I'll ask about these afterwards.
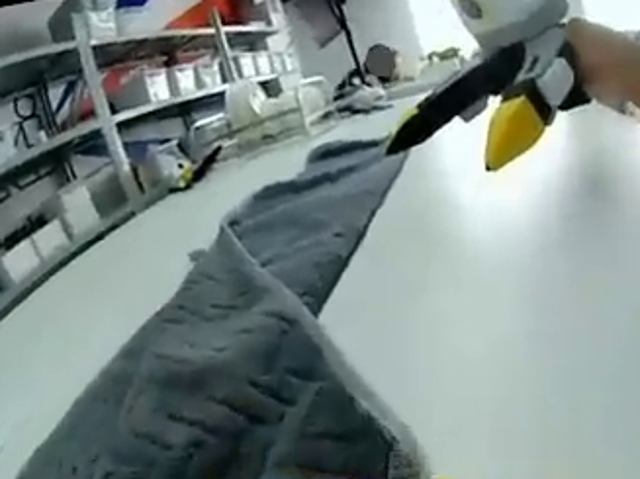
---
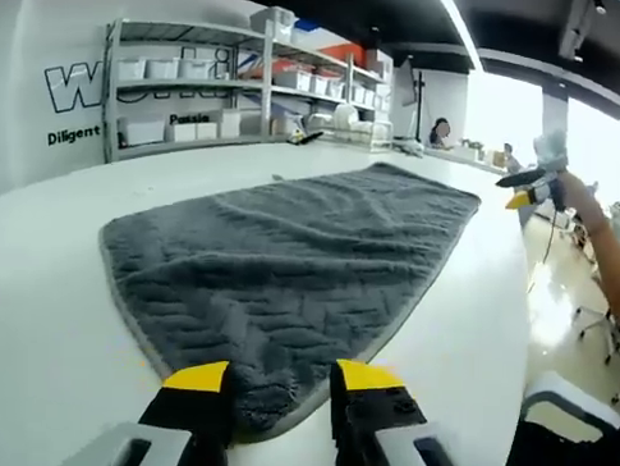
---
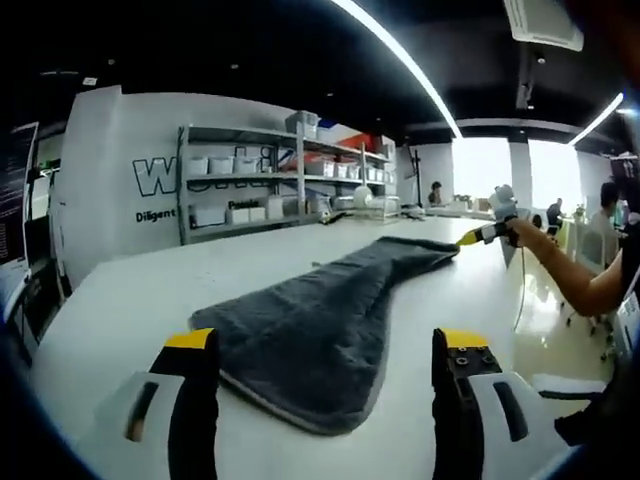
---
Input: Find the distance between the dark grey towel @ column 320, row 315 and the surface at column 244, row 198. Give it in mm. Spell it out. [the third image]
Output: Two thousand eight hundred fifty-five millimetres.
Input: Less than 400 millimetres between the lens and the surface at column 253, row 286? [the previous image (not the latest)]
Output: Yep.
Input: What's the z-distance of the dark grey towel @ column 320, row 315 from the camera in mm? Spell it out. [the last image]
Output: Two hundred seventy-nine millimetres.
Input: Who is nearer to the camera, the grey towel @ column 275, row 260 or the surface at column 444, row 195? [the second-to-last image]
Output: The grey towel @ column 275, row 260.
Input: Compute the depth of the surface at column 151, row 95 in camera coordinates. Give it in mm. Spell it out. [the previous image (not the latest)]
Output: Two thousand one hundred three millimetres.
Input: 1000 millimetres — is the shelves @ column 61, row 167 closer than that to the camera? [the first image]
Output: Nope.
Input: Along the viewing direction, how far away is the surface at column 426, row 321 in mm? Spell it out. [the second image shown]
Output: One hundred eighty-two millimetres.
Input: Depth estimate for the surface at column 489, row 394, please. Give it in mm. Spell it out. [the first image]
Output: One hundred thirty-six millimetres.
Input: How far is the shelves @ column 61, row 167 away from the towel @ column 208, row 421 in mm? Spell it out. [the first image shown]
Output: Three thousand five millimetres.
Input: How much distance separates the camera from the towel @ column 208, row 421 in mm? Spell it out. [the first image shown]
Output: One hundred sixty-four millimetres.
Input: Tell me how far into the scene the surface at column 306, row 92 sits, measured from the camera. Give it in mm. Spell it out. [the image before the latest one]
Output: Two thousand nine hundred fifty-four millimetres.
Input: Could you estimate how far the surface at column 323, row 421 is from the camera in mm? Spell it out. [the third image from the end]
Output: One hundred fifty-one millimetres.
